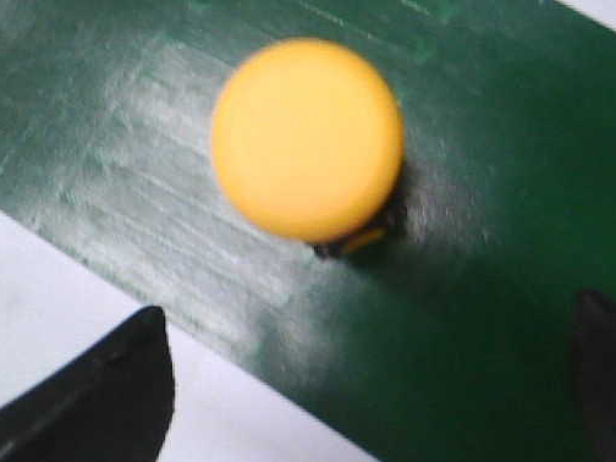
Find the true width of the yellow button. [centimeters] 3.8 cm
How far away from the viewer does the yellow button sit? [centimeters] 11.7 cm
